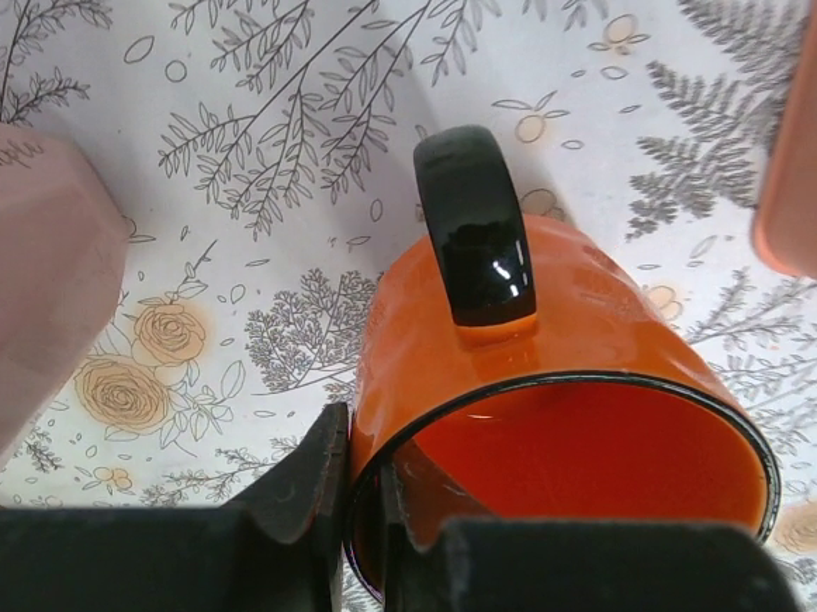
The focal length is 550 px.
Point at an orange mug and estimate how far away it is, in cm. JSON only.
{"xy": [537, 366], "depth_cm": 9.1}
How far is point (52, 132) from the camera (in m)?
0.171
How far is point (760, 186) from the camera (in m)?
0.173
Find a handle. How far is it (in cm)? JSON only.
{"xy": [471, 207], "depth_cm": 8.7}
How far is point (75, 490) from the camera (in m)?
0.261
